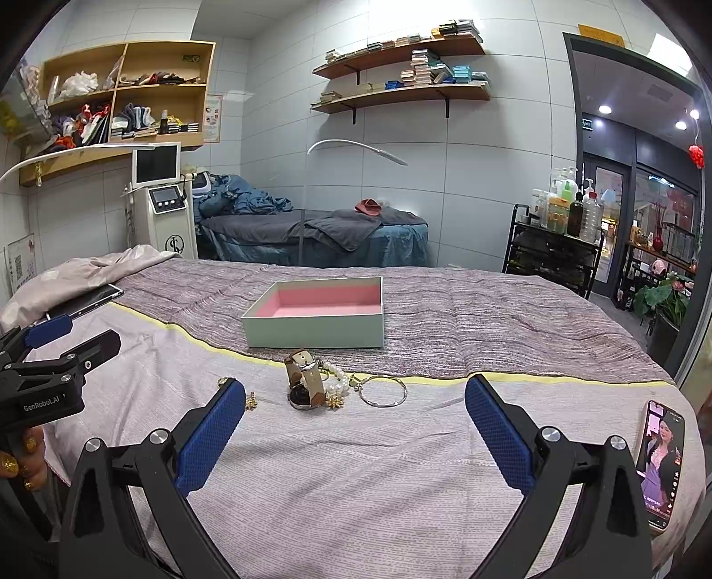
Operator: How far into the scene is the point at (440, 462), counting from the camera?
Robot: 175 mm
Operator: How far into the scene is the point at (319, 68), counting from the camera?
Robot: 1482 mm
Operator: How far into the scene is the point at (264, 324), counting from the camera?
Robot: 360 mm
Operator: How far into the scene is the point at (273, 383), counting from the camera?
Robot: 296 mm
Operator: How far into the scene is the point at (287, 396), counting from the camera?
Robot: 273 mm
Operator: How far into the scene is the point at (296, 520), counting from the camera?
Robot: 138 mm
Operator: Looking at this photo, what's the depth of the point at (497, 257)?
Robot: 1346 mm
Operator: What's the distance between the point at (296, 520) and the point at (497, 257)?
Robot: 1492 mm
